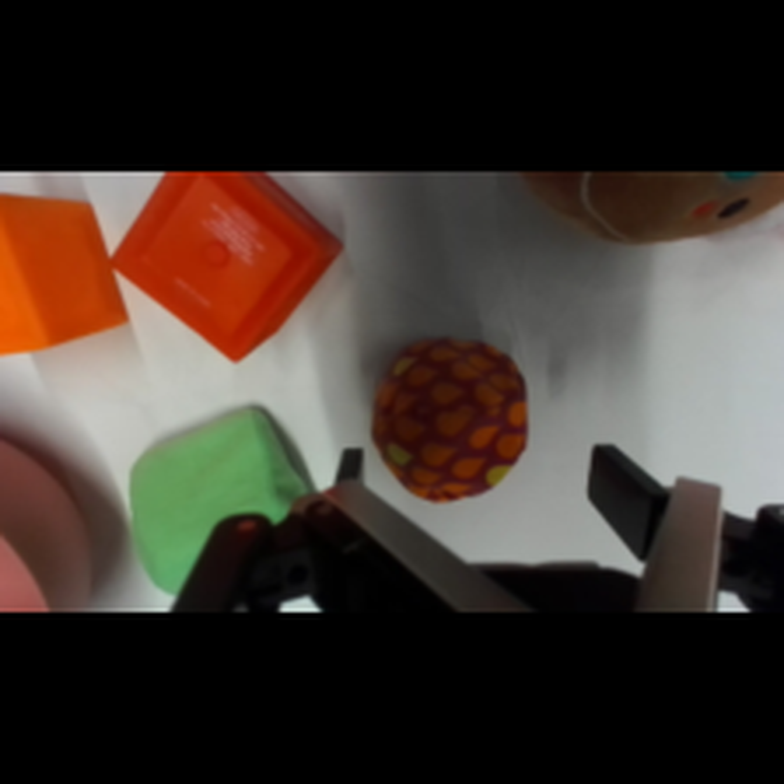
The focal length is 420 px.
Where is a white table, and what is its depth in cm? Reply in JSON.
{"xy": [579, 316], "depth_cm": 19.7}
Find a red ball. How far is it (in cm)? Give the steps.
Pixel: (453, 418)
Endpoints: (449, 341), (449, 498)
Apparent size = 498 - 341 = 157 px
Actual size ~ 6.4 cm
Depth = focal length * actual size / apparent size = 420 * 6.4 / 157 = 17.1 cm
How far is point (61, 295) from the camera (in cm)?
16.5
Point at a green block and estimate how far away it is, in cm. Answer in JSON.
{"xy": [211, 491], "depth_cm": 19.6}
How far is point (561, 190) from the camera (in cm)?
14.1
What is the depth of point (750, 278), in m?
0.189
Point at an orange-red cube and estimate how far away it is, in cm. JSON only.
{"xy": [229, 253], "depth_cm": 14.4}
